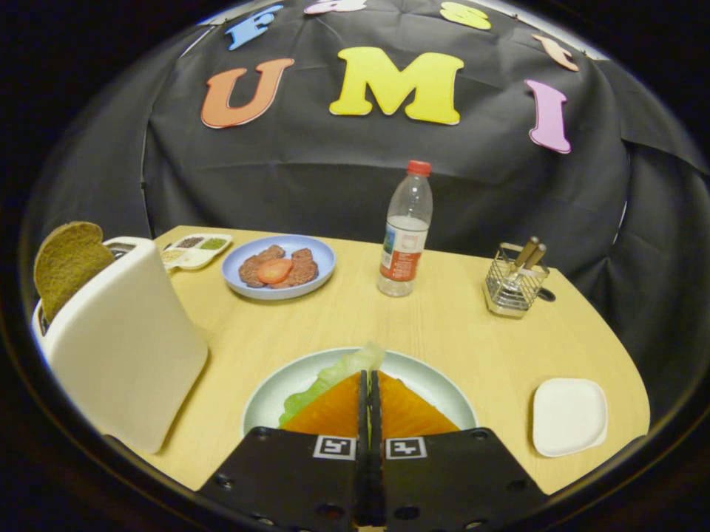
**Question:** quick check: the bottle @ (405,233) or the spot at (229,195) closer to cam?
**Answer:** the bottle @ (405,233)

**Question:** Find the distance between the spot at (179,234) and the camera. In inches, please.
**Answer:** 22.8 in

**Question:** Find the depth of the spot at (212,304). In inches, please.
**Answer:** 12.3 in

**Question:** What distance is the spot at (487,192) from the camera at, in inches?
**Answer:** 22.6 in

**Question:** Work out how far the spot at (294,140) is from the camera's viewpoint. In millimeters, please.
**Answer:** 554 mm

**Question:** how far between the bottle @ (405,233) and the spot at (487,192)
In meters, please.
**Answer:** 0.438 m

